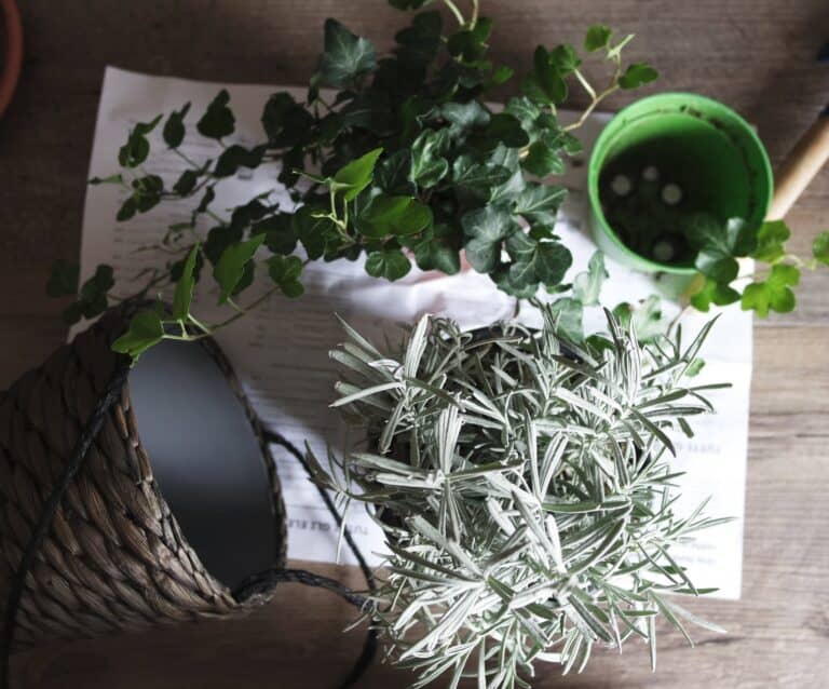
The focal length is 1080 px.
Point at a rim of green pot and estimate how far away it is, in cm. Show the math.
Position in the image: (615, 132)
Opposite edges: (598, 223), (734, 110)
Size in the image = sqrt((734 - 598)**2 + (223 - 110)**2) = 177 px
Physical size ~ 10.4 cm
Depth = focal length * physical size / size in the image = 1080 * 10.4 / 177 = 63.5 cm
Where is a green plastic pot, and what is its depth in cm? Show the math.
Position in the image: (685, 156)
Opposite edges: (588, 181), (763, 149)
Size in the image = sqrt((763 - 588)**2 + (181 - 149)**2) = 178 px
Physical size ~ 10.7 cm
Depth = focal length * physical size / size in the image = 1080 * 10.7 / 178 = 64.9 cm
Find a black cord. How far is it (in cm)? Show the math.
Position in the image: (327, 502)
Opposite edges: (269, 429), (375, 589)
Size in the image = sqrt((375 - 269)**2 + (589 - 429)**2) = 192 px
Physical size ~ 11.7 cm
Depth = focal length * physical size / size in the image = 1080 * 11.7 / 192 = 65.8 cm
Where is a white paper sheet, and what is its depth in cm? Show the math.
Position in the image: (378, 306)
Opposite edges: (92, 187), (739, 484)
Size in the image = sqrt((739 - 92)**2 + (484 - 187)**2) = 712 px
Physical size ~ 44.6 cm
Depth = focal length * physical size / size in the image = 1080 * 44.6 / 712 = 67.7 cm
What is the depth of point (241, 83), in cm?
70.5
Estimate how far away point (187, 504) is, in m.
0.633
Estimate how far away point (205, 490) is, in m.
0.636
